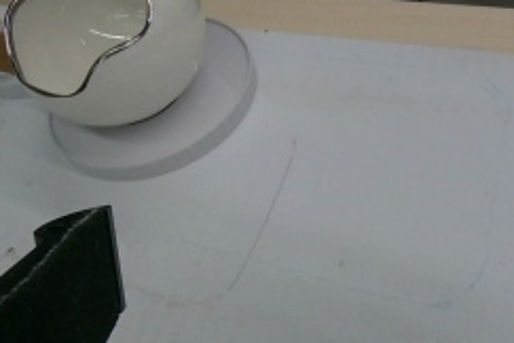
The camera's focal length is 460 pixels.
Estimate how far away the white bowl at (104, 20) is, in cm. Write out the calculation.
Real size ≈ 13.7 cm
Opposite edges: (7, 39), (202, 39)
Size in the image = 202 − 7 = 195 px
Depth = focal length × real size / size in the image = 460 × 13.7 / 195 = 32.3 cm
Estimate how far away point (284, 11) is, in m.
0.434
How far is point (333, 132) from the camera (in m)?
0.316
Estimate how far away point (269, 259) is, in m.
0.274
